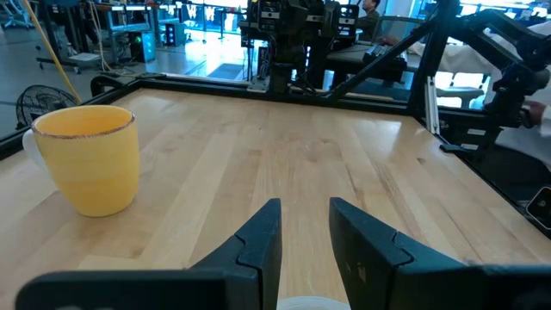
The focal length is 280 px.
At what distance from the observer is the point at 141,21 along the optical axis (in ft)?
14.81

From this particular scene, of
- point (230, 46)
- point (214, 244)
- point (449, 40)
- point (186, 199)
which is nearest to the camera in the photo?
point (214, 244)

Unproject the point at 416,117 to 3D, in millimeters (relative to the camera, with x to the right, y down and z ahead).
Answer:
(358, -106, 716)

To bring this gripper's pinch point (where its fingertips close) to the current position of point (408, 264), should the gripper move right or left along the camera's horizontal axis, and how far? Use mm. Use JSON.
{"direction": "right", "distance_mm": 17}

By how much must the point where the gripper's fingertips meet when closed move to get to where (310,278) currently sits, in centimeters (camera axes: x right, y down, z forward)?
(2.0, 9.2, 14.8)

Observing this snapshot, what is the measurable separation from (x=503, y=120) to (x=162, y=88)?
0.89m

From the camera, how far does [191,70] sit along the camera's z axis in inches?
139.19

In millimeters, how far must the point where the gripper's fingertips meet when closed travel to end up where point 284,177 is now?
296

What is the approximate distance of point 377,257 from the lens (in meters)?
0.07

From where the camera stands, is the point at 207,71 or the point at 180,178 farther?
the point at 207,71

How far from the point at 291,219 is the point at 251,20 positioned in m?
0.39

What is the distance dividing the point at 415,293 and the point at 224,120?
1.808 ft

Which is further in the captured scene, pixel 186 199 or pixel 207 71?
pixel 207 71

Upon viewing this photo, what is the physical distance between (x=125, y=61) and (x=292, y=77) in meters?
4.16

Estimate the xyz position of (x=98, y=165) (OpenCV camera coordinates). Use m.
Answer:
(-0.170, 0.007, 0.263)

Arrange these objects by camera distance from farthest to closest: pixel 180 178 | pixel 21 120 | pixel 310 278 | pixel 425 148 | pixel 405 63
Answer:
pixel 21 120 > pixel 405 63 > pixel 425 148 > pixel 180 178 > pixel 310 278

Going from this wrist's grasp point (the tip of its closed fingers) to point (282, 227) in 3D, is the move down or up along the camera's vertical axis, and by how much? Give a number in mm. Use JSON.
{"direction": "down", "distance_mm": 59}

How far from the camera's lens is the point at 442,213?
36.4 cm

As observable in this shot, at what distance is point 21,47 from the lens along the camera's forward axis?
14.801 ft

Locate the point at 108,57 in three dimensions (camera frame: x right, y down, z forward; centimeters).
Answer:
(-237.6, -142.4, 388.7)

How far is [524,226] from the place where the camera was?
357mm

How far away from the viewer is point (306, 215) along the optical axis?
1.100 ft

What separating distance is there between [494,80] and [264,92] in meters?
0.62

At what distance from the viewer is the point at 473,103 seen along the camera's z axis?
2.577 ft

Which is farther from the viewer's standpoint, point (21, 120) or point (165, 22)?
point (165, 22)

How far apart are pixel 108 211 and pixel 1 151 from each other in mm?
223

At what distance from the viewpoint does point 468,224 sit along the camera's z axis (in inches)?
13.75
